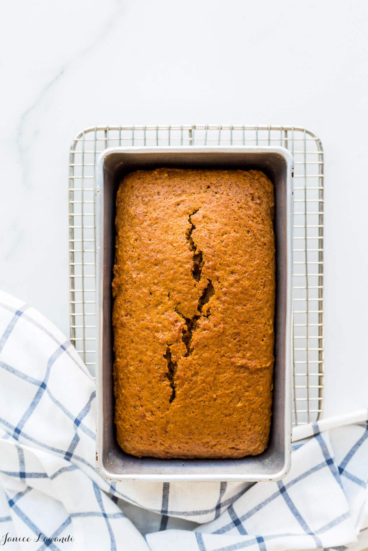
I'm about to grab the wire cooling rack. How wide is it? ~22.8 centimetres.
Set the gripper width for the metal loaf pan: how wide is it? ~13.5 centimetres.
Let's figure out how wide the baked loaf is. ~11.0 centimetres.
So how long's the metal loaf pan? ~23.2 centimetres.
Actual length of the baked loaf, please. ~20.1 centimetres.
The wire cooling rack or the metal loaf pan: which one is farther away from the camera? The wire cooling rack.
